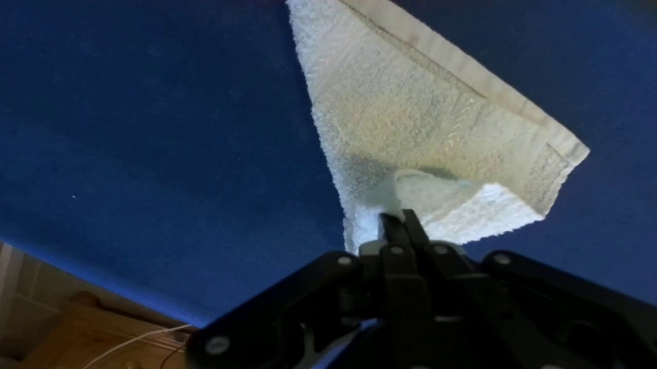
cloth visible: Yep
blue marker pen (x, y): No blue marker pen in view
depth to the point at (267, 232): 265 mm
